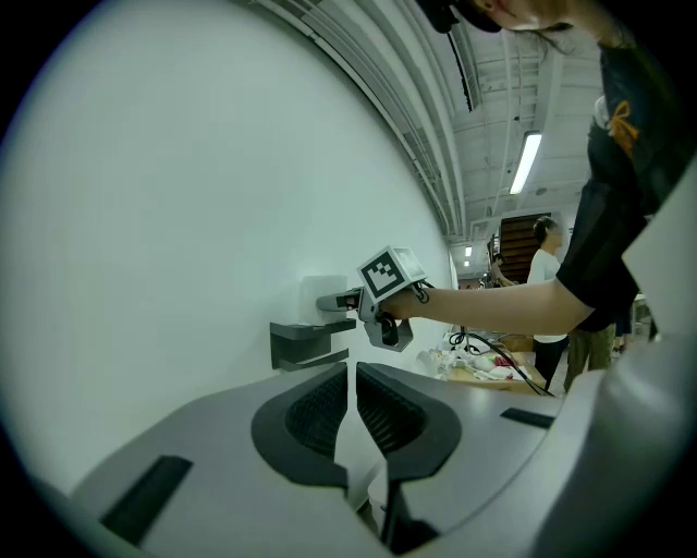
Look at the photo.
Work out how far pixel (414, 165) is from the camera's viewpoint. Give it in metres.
1.674 metres
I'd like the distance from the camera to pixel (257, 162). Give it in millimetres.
300 millimetres
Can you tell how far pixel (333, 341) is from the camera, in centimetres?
45.0 centimetres
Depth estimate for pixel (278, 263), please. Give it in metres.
0.341 metres
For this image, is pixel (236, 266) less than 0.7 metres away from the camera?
Yes
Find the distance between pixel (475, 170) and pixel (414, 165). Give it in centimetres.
113.1 centimetres
